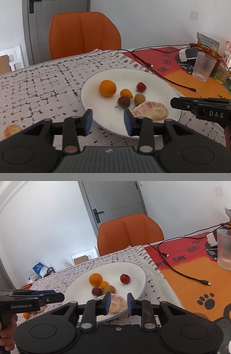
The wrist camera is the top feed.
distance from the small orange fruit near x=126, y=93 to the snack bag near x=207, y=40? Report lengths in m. 0.587
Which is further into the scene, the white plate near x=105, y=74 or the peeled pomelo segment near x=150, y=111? white plate
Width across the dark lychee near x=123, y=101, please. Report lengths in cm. 2.6
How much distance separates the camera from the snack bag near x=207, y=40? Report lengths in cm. 50.3
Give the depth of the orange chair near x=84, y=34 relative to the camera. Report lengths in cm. 74.4
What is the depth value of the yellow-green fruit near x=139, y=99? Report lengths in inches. 10.1
